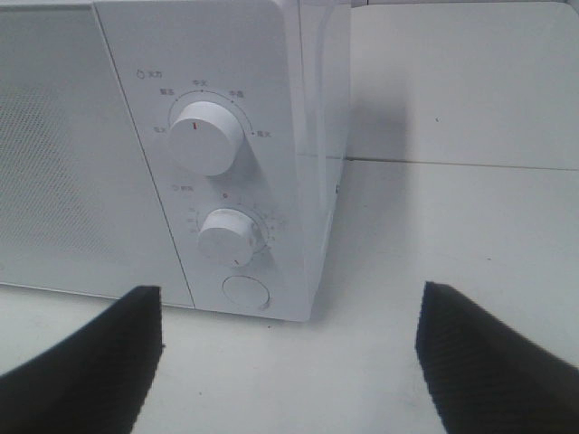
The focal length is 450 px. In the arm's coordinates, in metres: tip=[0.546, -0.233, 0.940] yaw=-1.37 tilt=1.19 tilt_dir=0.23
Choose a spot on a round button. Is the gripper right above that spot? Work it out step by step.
Round button: pixel (245, 293)
Spot straight below the gripper: below the picture
Gap right in the picture ≈ -0.041 m
Gap up in the picture ≈ 0.131 m
Picture right, in the arm's axes = (cos(yaw), sin(yaw)) = (cos(-1.37), sin(-1.37)) = (0.199, -0.980)
Picture up, in the arm's axes = (-sin(yaw), cos(yaw)) = (0.980, 0.199)
Move = gap right × picture right + gap up × picture up = -0.041 × (0.199, -0.980) + 0.131 × (0.980, 0.199) = (0.120, 0.066) m
Target = tip + move = (0.546, -0.233) + (0.120, 0.066) = (0.666, -0.167) m
Length of the move = √(0.120² + 0.066²) = 0.137 m
Lined up (within 0.02 m)? 0.137 ≥ 0.02, so no
